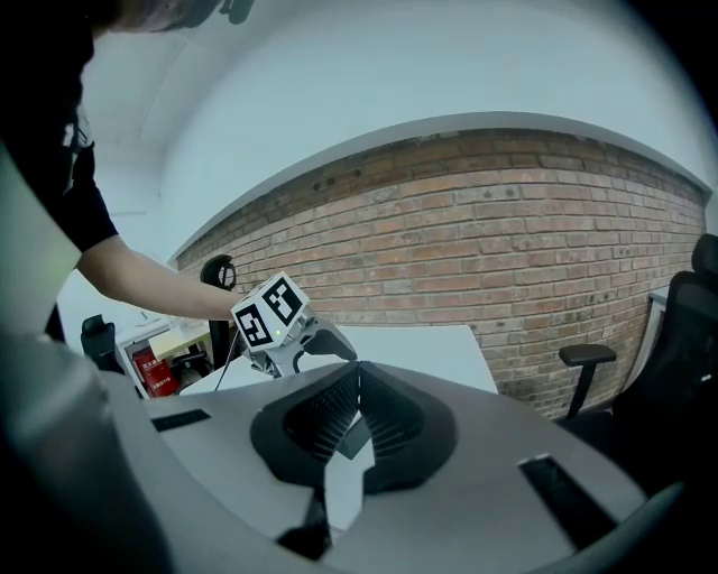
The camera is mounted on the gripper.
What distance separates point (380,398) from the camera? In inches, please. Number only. 3.0
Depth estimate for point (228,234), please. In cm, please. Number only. 94.2
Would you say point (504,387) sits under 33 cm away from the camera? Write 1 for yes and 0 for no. 0
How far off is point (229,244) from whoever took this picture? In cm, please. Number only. 95.1
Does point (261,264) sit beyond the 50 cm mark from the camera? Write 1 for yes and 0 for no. 1
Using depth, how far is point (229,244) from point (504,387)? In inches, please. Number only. 66.4
